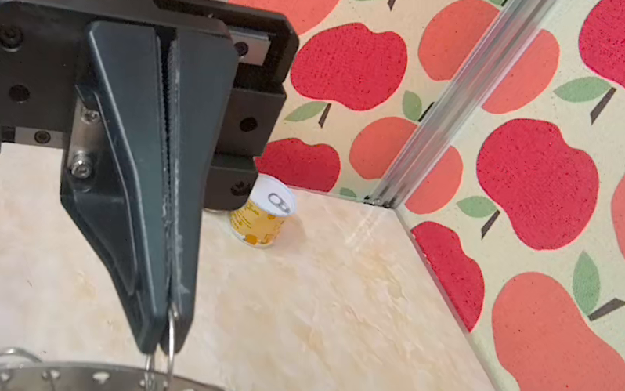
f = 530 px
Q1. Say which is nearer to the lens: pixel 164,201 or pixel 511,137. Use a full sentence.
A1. Of pixel 164,201 and pixel 511,137, the lower depth value goes to pixel 164,201.

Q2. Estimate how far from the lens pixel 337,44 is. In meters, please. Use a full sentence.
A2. From where the picture was taken, pixel 337,44 is about 0.808 meters away.

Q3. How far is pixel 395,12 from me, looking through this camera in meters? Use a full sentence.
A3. From the lens, pixel 395,12 is about 0.807 meters away.

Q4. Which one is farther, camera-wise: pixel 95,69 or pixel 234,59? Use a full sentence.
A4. Looking at pixel 95,69 and pixel 234,59, the one further back is pixel 234,59.

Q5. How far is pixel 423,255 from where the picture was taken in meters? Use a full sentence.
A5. Pixel 423,255 has a depth from the camera of 0.935 meters.

